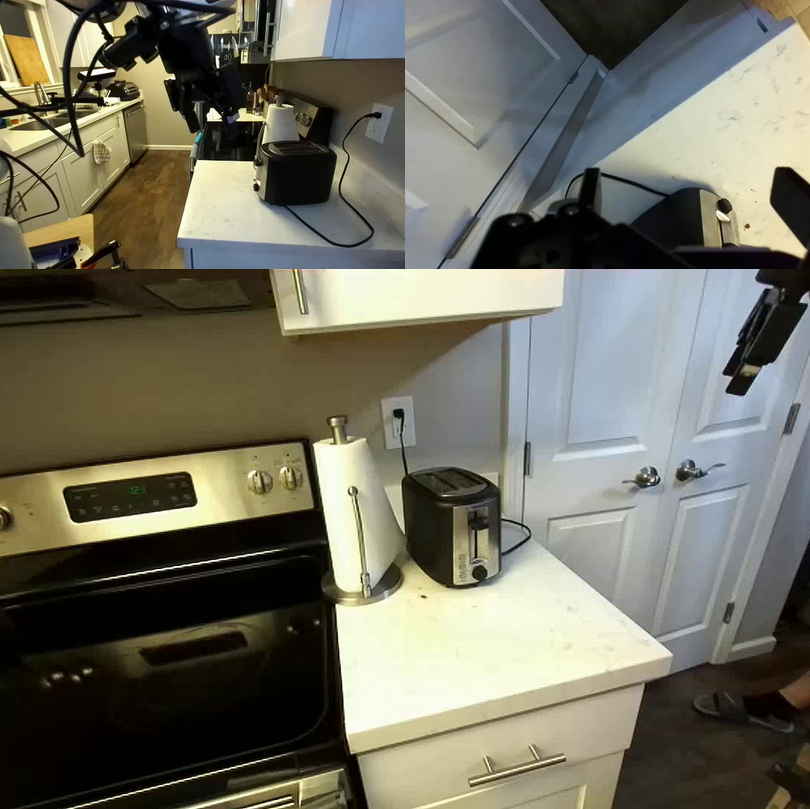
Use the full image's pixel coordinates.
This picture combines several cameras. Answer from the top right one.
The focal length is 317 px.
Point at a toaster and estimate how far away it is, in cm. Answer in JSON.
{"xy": [679, 220], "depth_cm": 55.5}
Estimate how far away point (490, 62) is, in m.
0.916
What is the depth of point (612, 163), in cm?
61.8
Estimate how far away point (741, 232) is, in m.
0.683
